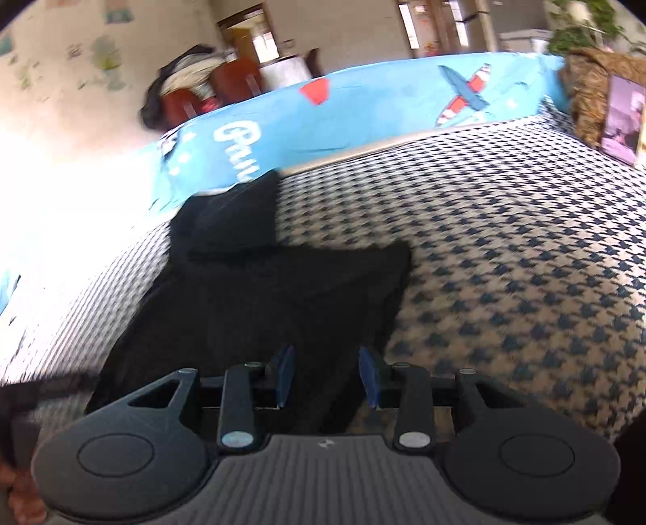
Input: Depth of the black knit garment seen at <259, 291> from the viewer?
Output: Approx. 0.278 metres
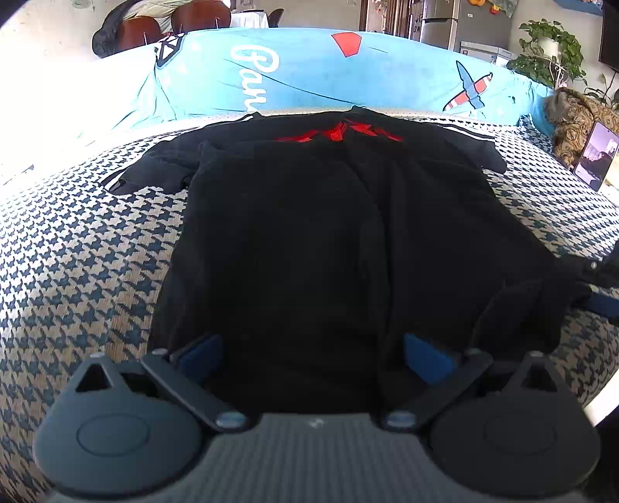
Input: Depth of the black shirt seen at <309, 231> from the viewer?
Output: Approx. 0.206 metres
